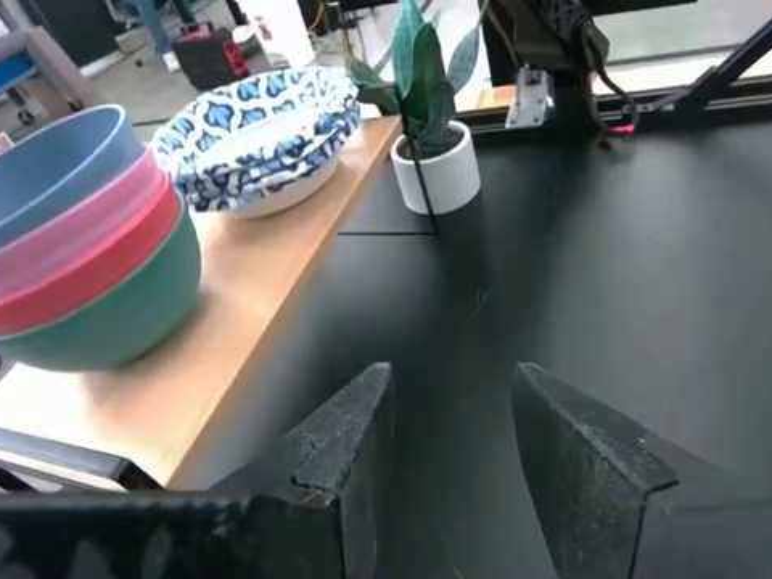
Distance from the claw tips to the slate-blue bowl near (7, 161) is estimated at 0.38 m.
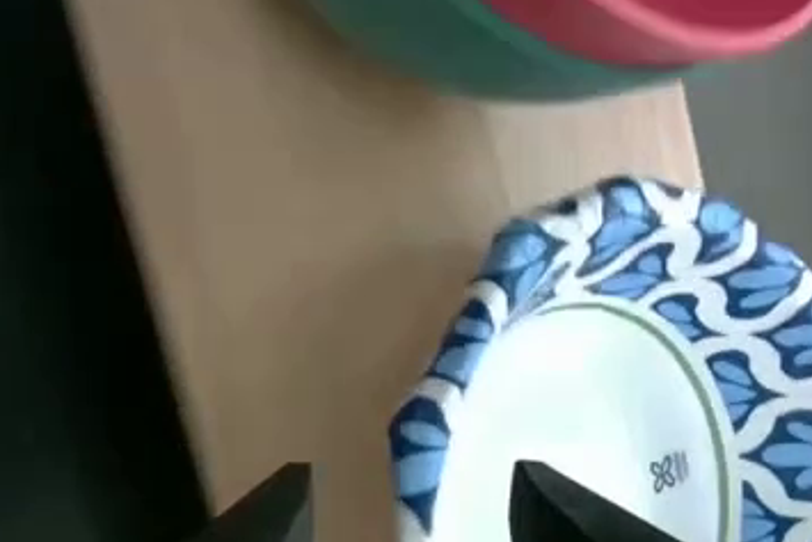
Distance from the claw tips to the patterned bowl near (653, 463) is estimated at 0.13 m.
